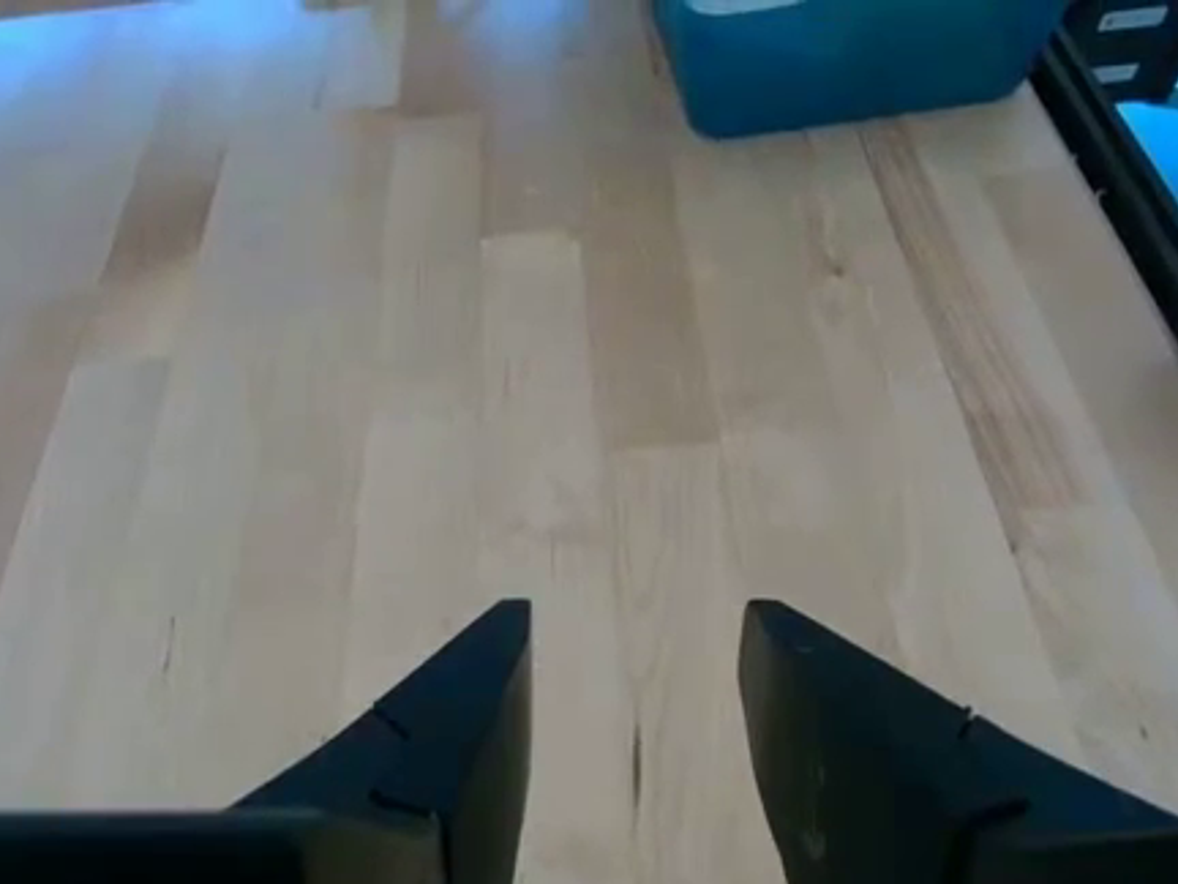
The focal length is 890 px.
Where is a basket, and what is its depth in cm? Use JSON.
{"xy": [846, 55], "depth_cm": 41.3}
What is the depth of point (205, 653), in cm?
31.6
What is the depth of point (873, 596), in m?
0.306
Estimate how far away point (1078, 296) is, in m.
0.373
